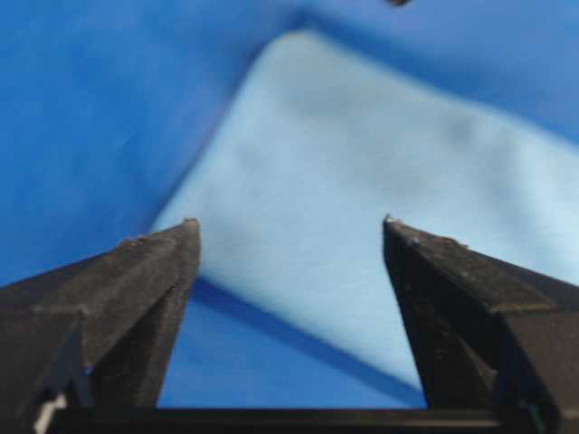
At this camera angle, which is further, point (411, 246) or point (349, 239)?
point (349, 239)

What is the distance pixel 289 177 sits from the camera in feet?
0.91

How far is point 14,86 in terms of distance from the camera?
28.6 centimetres

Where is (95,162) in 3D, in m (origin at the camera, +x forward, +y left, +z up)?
(0.270, 0.086, 0.024)

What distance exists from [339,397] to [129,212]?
121 millimetres

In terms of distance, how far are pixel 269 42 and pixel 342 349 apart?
0.17 meters

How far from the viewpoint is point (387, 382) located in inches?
9.35

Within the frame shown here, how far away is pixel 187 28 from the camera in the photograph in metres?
0.32

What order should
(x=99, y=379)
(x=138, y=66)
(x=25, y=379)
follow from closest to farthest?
(x=25, y=379), (x=99, y=379), (x=138, y=66)

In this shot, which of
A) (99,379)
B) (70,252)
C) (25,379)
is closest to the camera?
(25,379)

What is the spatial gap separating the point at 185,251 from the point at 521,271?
8.0 cm

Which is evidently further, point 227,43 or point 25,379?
point 227,43

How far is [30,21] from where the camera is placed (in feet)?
1.01

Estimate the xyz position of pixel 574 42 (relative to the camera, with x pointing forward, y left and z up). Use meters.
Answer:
(0.341, -0.176, 0.102)

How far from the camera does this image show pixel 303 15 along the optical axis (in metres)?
0.33

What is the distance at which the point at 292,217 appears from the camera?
0.27m

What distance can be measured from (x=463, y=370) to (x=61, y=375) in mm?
83

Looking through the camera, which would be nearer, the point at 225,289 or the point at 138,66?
the point at 225,289

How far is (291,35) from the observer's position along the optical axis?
32.2cm

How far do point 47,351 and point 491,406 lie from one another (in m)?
0.07

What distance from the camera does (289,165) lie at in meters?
0.28

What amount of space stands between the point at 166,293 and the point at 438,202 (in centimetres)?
17.1

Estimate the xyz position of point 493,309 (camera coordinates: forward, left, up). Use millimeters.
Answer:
(93, -34, -16)
